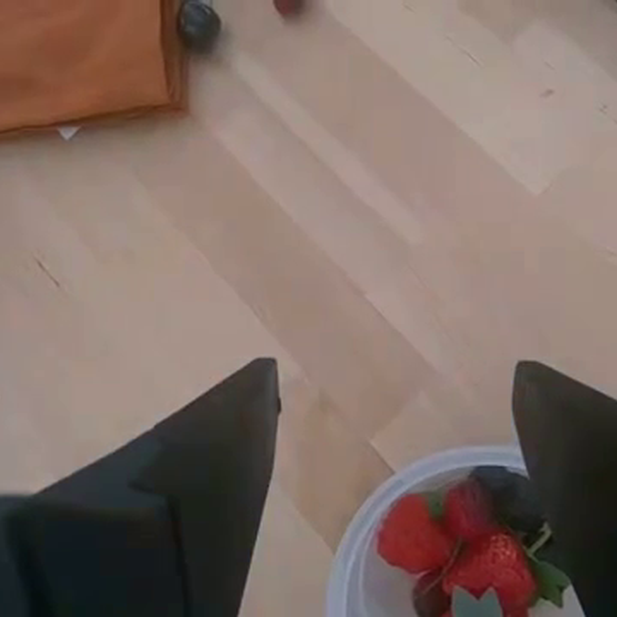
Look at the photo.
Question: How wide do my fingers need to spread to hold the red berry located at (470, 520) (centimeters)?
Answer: Best guess: 1.8 centimeters.

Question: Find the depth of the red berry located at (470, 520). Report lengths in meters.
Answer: Around 0.206 meters.

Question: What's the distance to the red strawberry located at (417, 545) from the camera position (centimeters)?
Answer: Close to 20.8 centimeters.

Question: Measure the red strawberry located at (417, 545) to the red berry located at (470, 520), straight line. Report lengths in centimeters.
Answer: Just about 2.2 centimeters.

